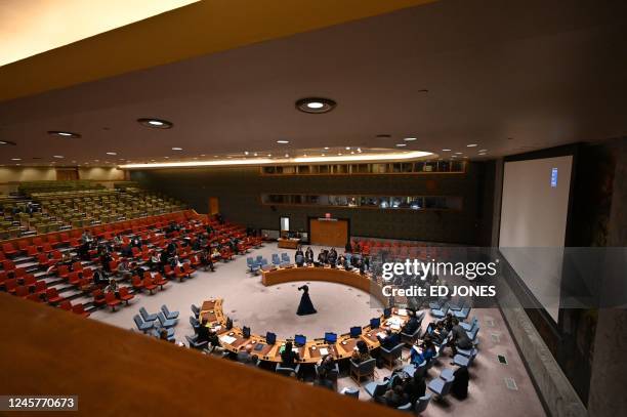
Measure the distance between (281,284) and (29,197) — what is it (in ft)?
62.0

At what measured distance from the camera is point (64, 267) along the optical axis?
1180cm

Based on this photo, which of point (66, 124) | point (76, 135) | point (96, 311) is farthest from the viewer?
point (96, 311)

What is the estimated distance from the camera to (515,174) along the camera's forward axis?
9.50 meters

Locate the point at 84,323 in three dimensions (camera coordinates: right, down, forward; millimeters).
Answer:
(-1056, 529, 1284)

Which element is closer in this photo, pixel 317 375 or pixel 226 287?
pixel 317 375

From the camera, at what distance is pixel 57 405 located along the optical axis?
859mm

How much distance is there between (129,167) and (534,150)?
2762 cm

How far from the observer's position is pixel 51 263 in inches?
487

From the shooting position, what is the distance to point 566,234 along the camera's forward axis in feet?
18.4

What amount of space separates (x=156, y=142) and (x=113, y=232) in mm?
13978

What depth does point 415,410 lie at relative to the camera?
19.1 feet

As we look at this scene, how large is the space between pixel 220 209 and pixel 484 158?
1884 centimetres

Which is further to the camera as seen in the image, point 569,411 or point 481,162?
point 481,162

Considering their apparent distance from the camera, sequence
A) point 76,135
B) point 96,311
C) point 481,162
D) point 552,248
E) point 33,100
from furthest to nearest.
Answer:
point 481,162 → point 96,311 → point 552,248 → point 76,135 → point 33,100

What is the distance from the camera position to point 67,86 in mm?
1784

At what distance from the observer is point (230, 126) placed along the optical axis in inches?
156

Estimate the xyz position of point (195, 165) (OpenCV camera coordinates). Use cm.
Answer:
(-880, -320, 2070)

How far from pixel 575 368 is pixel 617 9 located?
6.76 meters

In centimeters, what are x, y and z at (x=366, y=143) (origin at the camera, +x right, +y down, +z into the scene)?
(121, -148, 637)

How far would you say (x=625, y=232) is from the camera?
12.8 ft

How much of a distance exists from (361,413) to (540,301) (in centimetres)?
848

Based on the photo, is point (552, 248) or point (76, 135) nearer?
point (76, 135)
